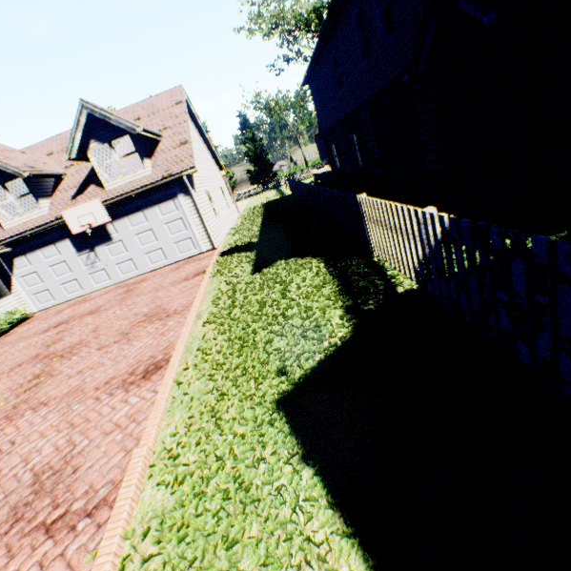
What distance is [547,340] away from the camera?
234 cm

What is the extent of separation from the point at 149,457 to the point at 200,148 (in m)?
17.8

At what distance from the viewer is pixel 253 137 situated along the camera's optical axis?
4804 cm

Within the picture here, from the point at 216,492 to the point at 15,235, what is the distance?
1555cm

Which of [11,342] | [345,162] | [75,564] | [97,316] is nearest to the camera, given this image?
[75,564]

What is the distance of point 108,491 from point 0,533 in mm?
1328

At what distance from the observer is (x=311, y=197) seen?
552 inches

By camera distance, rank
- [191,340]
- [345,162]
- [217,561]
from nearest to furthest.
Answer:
1. [217,561]
2. [191,340]
3. [345,162]

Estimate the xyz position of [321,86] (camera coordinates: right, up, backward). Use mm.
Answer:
(2070, 11484, -17671)

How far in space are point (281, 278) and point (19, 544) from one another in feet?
18.3

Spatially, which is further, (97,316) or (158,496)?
(97,316)

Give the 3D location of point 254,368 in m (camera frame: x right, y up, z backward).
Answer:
(-0.45, -1.22, -4.47)

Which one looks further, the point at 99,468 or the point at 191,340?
the point at 191,340

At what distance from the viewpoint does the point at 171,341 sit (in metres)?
6.46

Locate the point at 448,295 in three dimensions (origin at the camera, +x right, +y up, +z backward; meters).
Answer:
(1.99, -0.13, -3.75)

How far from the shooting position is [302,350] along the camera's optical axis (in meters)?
4.53

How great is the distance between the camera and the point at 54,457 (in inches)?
171

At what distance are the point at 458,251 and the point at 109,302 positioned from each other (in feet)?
39.5

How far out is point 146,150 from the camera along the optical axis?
1340 cm

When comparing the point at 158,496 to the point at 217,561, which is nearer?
the point at 217,561

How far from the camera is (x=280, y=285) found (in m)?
6.96

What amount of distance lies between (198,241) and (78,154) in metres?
5.83

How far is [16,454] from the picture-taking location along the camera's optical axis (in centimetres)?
468
